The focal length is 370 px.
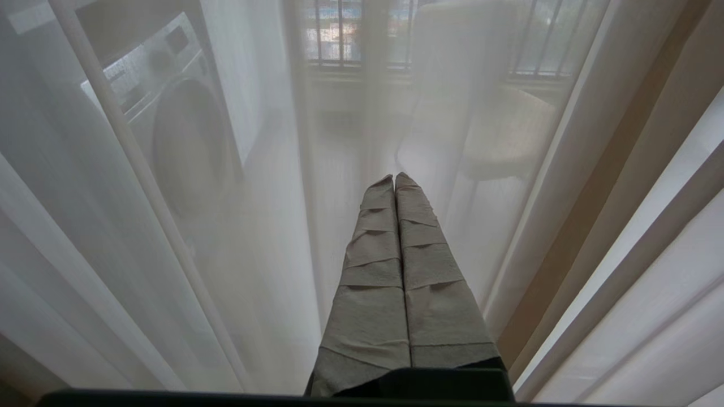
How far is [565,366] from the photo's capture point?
2.243 feet

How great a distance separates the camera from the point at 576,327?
0.576 metres

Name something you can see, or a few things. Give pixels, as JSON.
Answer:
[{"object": "washing machine", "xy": [169, 129]}]
